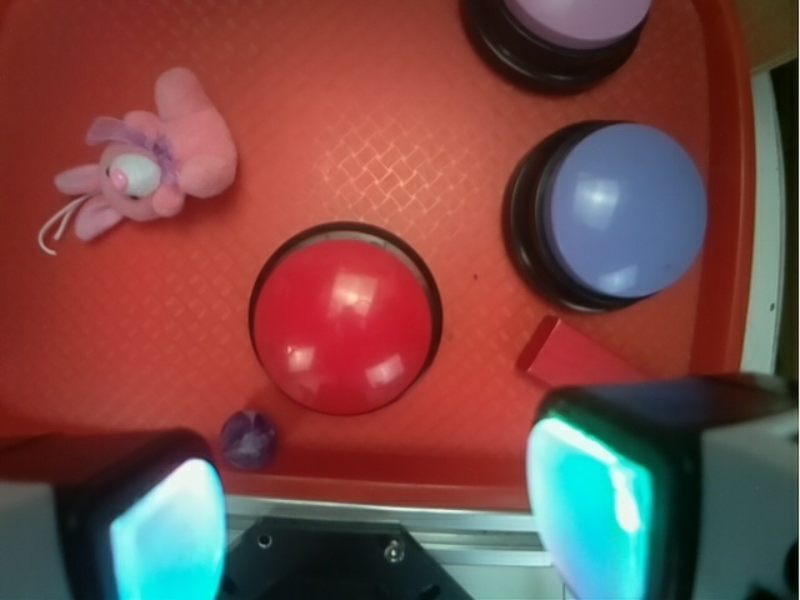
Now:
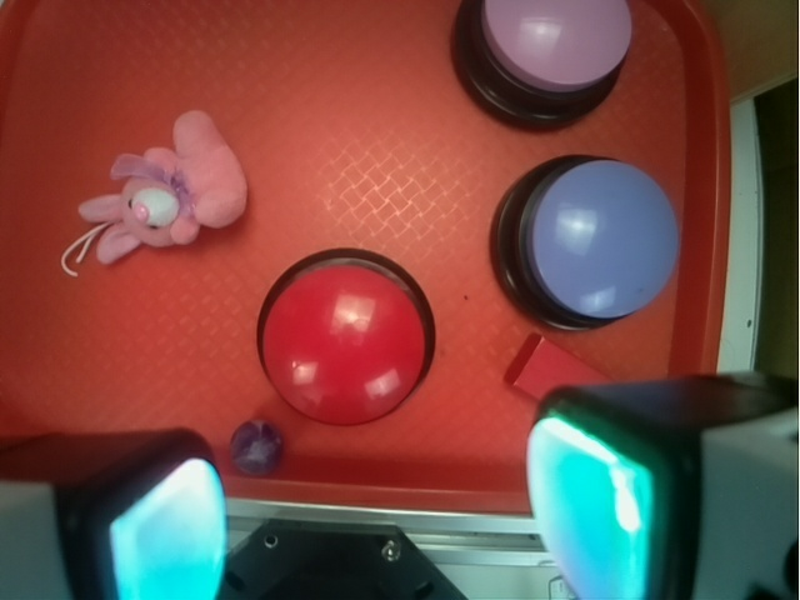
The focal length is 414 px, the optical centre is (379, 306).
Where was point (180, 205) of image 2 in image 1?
[163, 172]
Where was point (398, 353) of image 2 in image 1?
[401, 337]
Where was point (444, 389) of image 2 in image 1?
[451, 376]
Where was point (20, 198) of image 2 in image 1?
out of view
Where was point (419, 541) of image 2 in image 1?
[424, 541]
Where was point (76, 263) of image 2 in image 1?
[54, 240]
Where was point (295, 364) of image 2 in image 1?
[290, 349]
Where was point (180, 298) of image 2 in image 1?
[165, 277]
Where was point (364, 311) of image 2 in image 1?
[365, 292]
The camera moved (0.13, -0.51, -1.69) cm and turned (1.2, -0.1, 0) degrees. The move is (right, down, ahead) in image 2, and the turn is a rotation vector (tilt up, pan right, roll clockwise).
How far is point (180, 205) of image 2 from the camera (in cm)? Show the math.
Match in image 1: (163, 172)
Lens distortion: small
Without the rotation = (163, 172) rotated by (-1.2, 0.1, 0) degrees = (165, 182)
Shift in y = 182 − 205 = -23 px
Pixels from centre = 182 − 306 = -124 px
Depth = (focal length × move down − pixels from centre × move ahead) ÷ shift = (414 × (-0.51) − (-124) × (-1.69)) ÷ (-23) = (-211.14 − 209.56) ÷ (-23) = -420.7 ÷ (-23) = 18.3 cm
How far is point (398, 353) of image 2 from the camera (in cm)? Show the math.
Match in image 1: (401, 337)
Lens distortion: small
Without the rotation = (401, 337) rotated by (-1.2, 0.1, 0) degrees = (402, 346)
Shift in y = 346 − 353 = -7 px, too small to triangulate
Estimated depth ≈ 18.0 cm
